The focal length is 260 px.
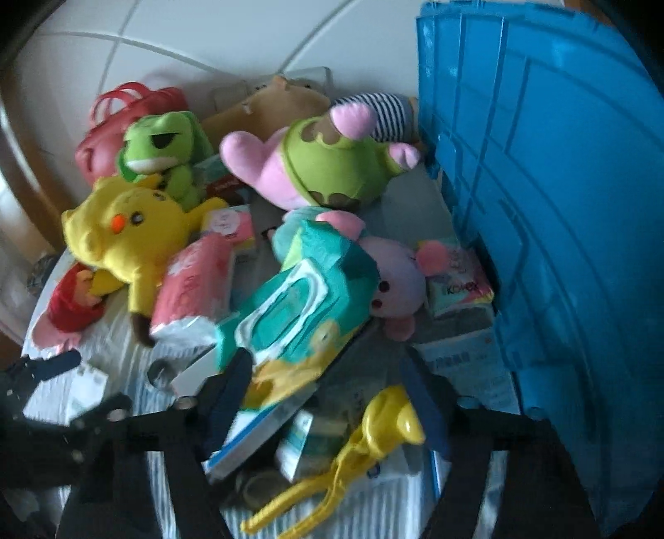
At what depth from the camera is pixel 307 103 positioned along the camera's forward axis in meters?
0.347

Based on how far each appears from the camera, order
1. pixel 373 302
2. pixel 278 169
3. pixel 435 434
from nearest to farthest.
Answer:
pixel 435 434 → pixel 373 302 → pixel 278 169

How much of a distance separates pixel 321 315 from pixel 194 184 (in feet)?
1.124

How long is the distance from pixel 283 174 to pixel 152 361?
27.8cm

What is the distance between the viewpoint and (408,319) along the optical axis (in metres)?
0.239

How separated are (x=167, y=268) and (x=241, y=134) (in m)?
0.175

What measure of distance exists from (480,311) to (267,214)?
1.024 feet

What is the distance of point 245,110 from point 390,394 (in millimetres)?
458

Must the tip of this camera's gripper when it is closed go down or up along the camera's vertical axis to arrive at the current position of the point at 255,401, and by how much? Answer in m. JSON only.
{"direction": "down", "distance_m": 0.054}

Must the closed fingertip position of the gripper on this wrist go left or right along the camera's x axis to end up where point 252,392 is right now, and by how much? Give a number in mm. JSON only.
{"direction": "left", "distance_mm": 58}

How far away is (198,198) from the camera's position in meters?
0.375

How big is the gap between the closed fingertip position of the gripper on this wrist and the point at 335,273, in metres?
0.049

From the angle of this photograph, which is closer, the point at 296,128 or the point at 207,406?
the point at 207,406

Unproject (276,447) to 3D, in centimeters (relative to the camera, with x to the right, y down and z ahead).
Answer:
(-4.1, 13.5, 17.7)

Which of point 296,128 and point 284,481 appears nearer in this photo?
point 284,481

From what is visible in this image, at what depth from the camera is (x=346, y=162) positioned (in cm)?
23.0

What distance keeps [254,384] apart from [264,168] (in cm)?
21.5

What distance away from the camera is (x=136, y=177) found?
0.308 meters

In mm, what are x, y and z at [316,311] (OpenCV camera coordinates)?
(-7, 19, 174)

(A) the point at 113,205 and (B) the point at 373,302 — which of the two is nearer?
(B) the point at 373,302

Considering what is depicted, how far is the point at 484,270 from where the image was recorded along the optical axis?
239mm

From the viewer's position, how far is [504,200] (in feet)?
0.452

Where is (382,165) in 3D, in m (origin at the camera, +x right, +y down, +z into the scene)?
(0.060, -0.127, 0.250)

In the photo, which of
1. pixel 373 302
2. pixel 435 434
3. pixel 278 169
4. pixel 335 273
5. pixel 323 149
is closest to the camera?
pixel 435 434

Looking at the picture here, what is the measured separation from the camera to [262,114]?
34.5 cm

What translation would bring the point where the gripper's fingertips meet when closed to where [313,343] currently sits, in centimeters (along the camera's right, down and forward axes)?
(-0.9, 0.1, 2.7)

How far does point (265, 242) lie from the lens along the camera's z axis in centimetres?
34.2
